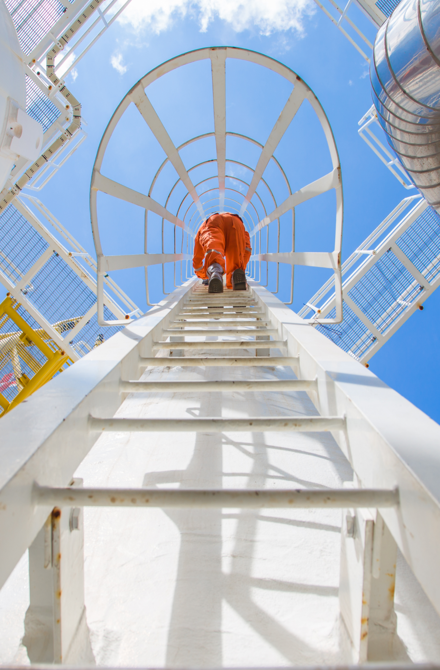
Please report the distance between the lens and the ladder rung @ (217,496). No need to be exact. 57 centimeters
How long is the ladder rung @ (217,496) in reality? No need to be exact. 47 centimeters
